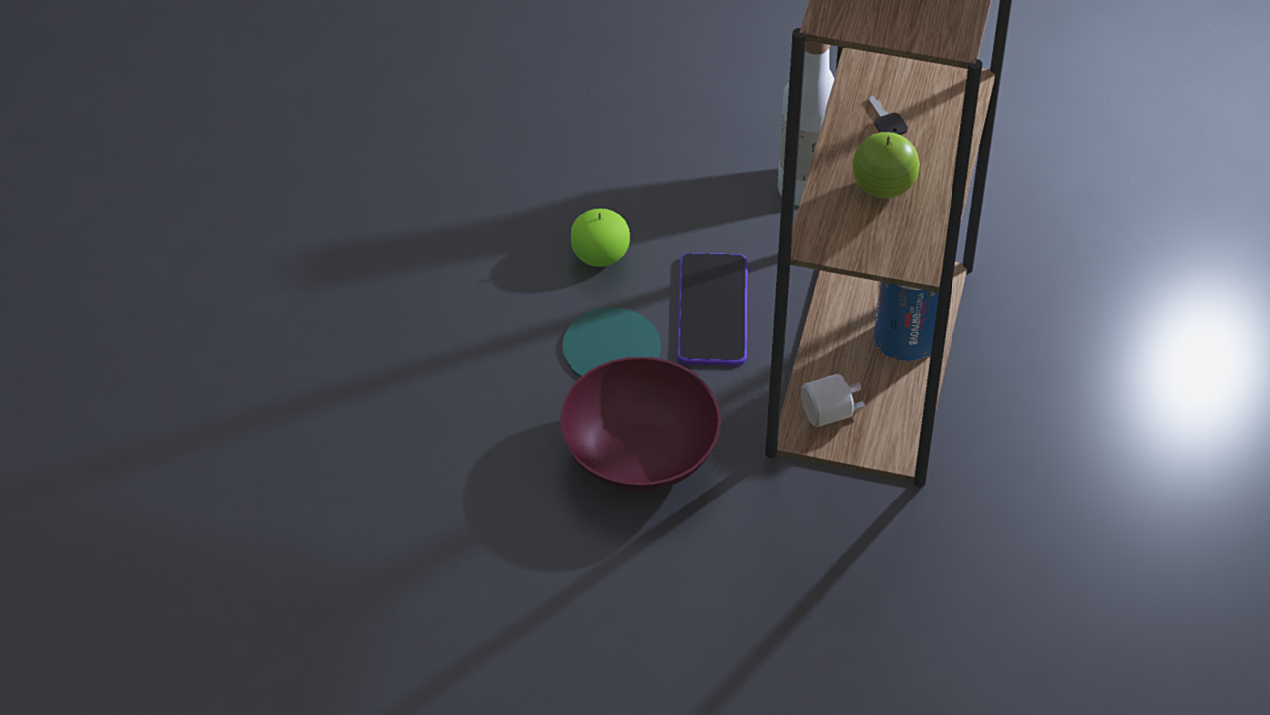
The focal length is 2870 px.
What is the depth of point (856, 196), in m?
2.689
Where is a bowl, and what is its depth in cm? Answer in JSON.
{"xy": [640, 423], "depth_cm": 288.8}
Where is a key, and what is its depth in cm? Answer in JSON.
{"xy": [888, 120], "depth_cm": 274.6}
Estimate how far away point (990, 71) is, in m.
2.792
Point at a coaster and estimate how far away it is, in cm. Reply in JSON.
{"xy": [608, 339], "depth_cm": 295.7}
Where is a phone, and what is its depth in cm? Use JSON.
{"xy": [712, 310], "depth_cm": 297.7}
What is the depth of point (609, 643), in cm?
272.7
